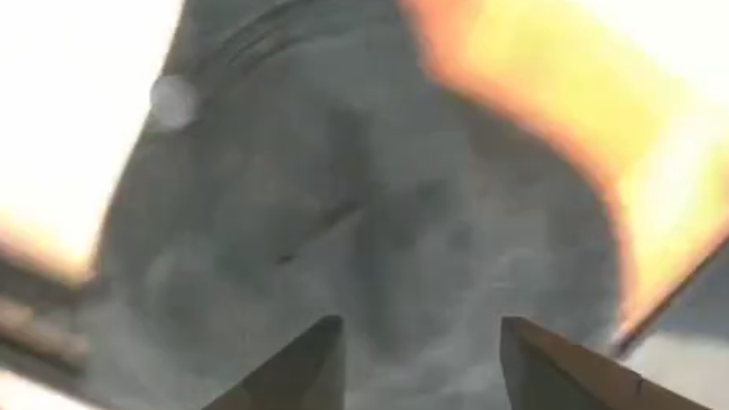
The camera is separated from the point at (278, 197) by twenty-five centimetres.
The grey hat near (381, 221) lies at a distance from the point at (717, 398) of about twenty-five centimetres.
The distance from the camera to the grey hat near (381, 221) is twenty-five centimetres.
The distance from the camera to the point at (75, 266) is thirty-one centimetres.
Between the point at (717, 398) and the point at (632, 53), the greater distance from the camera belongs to the point at (717, 398).
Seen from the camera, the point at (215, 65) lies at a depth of twenty-four centimetres.
